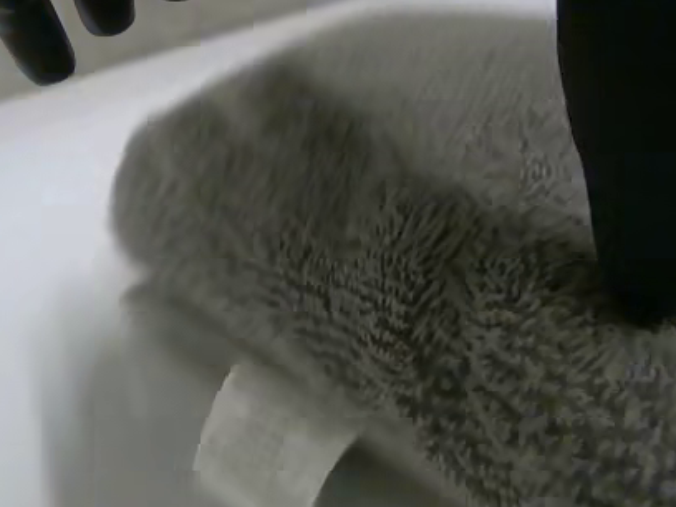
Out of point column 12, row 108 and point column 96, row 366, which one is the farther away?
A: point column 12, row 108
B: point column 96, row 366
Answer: A
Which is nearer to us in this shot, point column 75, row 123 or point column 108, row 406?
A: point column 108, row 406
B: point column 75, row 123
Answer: A
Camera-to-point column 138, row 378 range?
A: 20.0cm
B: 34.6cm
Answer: B
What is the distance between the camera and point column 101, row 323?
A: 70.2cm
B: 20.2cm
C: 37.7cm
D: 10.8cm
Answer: C
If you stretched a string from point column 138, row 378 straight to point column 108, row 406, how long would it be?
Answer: 2.1cm.
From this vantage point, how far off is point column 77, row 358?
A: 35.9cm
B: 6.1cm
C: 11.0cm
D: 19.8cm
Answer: A
